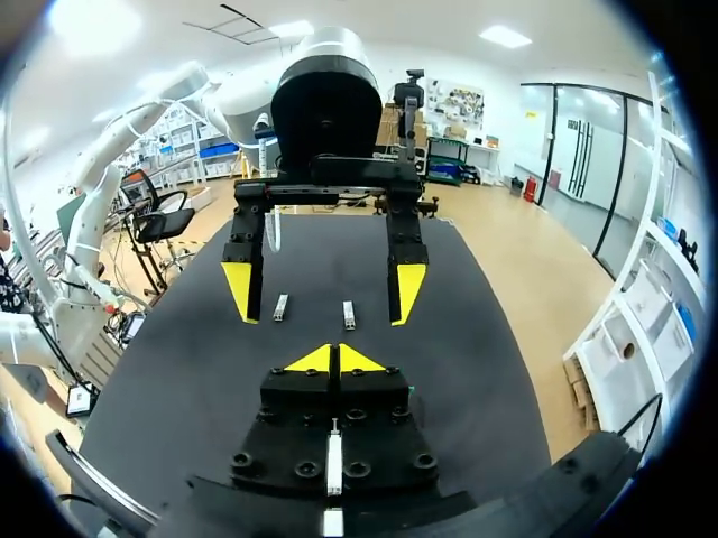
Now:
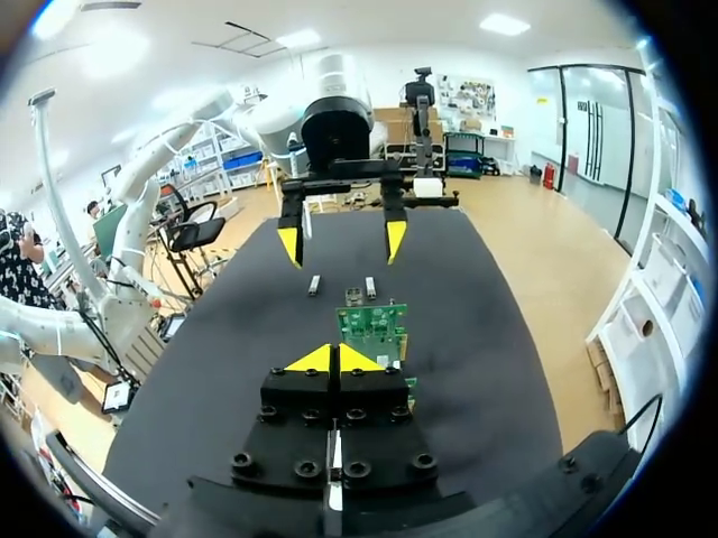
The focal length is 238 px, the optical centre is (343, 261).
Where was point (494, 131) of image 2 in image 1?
[478, 140]
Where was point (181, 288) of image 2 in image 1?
[145, 282]
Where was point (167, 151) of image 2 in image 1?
[130, 134]
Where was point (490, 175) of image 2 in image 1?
[471, 183]
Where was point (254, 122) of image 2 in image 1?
[219, 100]
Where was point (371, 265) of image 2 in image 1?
[349, 282]
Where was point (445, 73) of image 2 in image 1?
[436, 78]
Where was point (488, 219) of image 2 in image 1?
[466, 227]
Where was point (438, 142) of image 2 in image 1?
[421, 146]
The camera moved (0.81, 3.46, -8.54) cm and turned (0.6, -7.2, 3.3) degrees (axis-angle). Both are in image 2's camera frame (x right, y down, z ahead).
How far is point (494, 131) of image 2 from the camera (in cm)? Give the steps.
In image 1: (478, 140)
Lens distortion: too large to triangulate
Depth: about 309.0 cm
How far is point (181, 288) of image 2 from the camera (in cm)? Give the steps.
In image 1: (145, 282)
Lens distortion: too large to triangulate
Depth: about 184.1 cm
